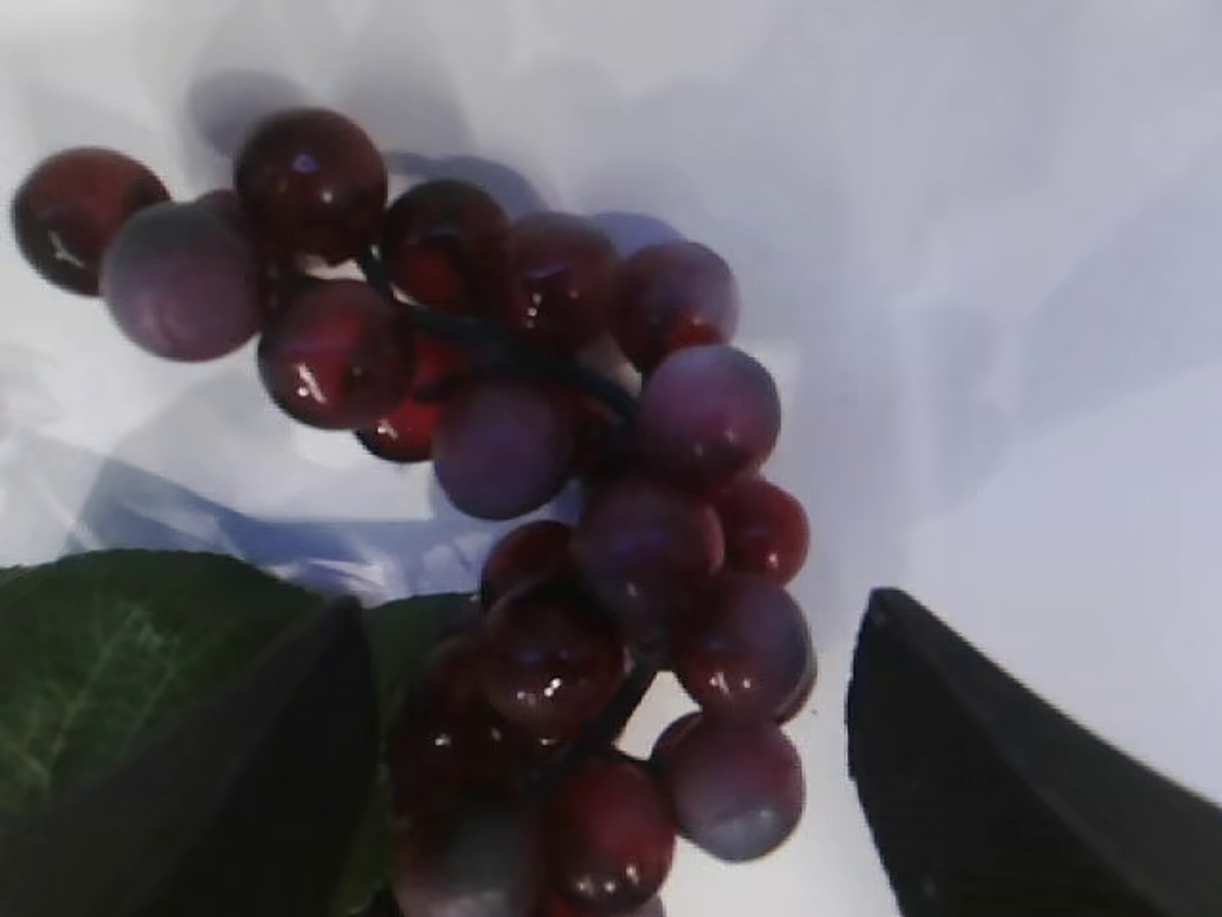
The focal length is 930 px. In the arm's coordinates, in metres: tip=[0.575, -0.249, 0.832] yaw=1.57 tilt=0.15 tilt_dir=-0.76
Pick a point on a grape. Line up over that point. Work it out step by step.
Grape: at (575, 575)
Going straight down, the gripper lands at: (605, 618)
Error right in the image ≈ -0.003 m
Error up in the image ≈ 0.008 m
Image right, in the arm's axes = (cos(yaw), sin(yaw)) = (cos(1.57), sin(1.57)) = (0.001, 1.000)
Image up, in the arm's axes = (-sin(yaw), cos(yaw)) = (-1.000, 0.001)
Move = error right * image right + error up * image up = -0.003 * (0.001, 1.000) + 0.008 * (-1.000, 0.001) = (-0.008, -0.003) m
New position = tip + move = (0.575, -0.249) + (-0.008, -0.003) = (0.567, -0.252) m
Distance to move = sqrt((-0.008)^2 + (-0.003)^2) = 0.009 m
Lined up before the move (within 0.02 m)? 0.009 < 0.02, so yes
